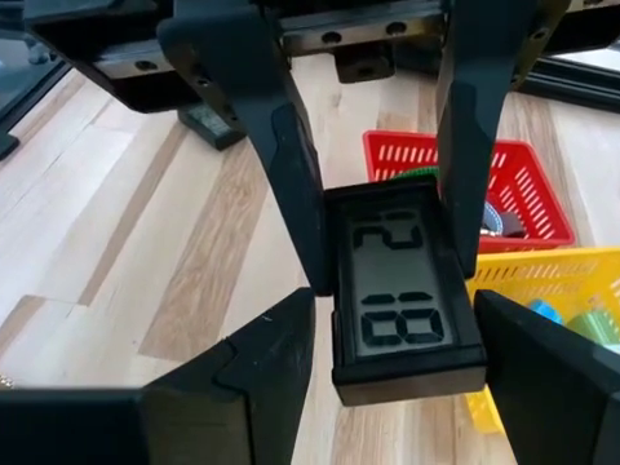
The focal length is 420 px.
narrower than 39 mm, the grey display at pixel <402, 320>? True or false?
True.
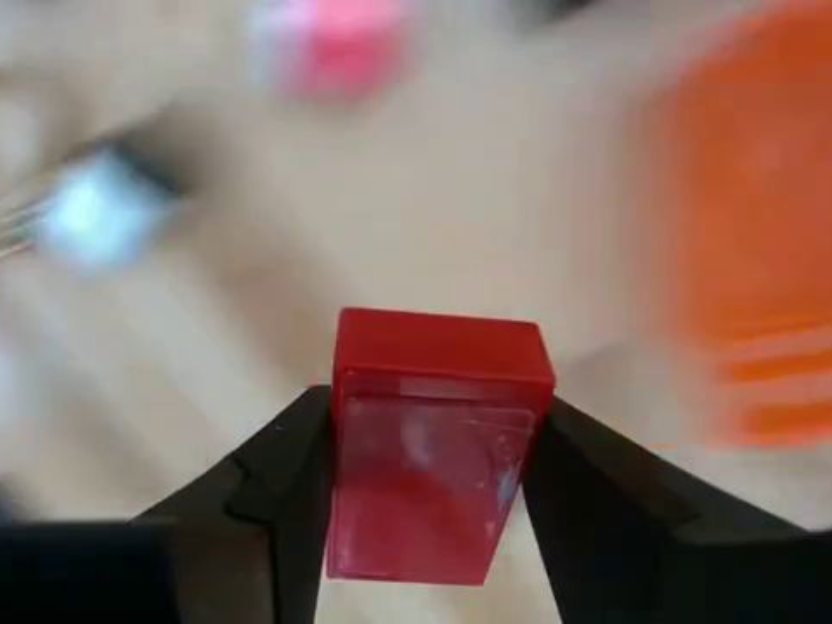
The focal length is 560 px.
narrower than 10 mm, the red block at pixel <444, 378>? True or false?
False.
